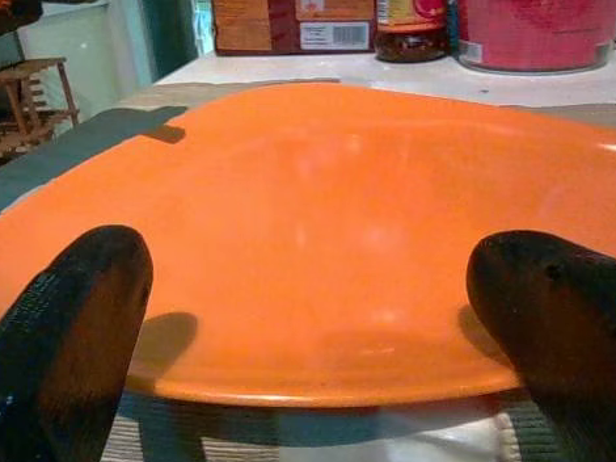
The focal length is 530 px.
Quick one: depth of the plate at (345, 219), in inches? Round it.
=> 7 inches
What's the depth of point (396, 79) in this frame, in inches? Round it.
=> 16 inches
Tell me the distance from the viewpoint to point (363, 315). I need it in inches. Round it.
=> 5 inches
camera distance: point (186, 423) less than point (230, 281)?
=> Yes
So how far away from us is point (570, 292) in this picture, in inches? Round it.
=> 3 inches
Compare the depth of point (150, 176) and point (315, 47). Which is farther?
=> Point (315, 47)
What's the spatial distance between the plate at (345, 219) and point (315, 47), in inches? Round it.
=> 15 inches
